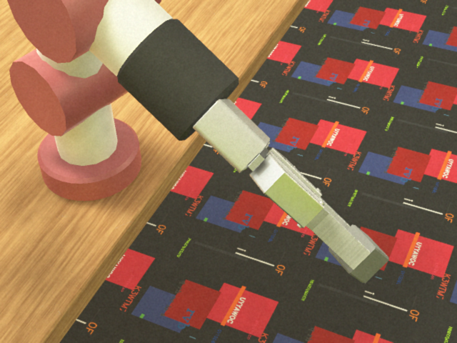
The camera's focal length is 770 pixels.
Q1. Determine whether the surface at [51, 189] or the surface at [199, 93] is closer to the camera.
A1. The surface at [199, 93]

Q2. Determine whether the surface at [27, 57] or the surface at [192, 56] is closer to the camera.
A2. The surface at [192, 56]

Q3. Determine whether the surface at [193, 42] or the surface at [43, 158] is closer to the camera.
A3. The surface at [193, 42]

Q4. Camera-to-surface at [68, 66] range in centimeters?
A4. Approx. 74.9 cm

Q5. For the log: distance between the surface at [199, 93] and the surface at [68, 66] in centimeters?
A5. Approx. 20.4 cm

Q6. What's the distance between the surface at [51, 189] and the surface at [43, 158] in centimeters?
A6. Approx. 3.6 cm

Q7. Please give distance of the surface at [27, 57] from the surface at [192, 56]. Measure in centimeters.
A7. Approx. 23.4 cm

